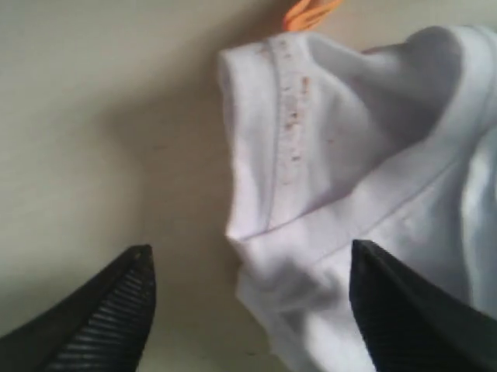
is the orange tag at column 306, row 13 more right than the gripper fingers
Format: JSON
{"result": true}
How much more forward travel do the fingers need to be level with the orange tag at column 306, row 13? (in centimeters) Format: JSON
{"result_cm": 7.2}
